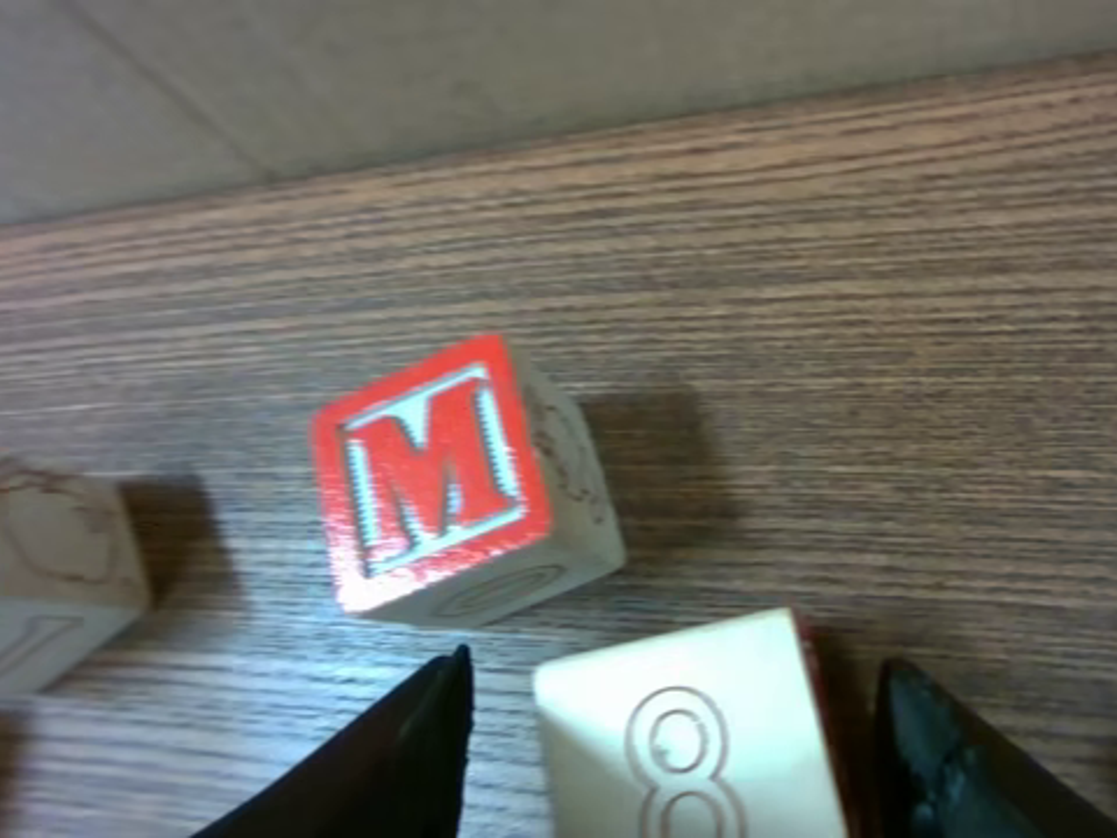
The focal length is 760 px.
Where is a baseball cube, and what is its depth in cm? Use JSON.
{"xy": [40, 580], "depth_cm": 11.9}
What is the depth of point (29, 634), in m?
0.12
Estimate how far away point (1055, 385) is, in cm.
11.3
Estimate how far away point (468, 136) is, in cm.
15.0
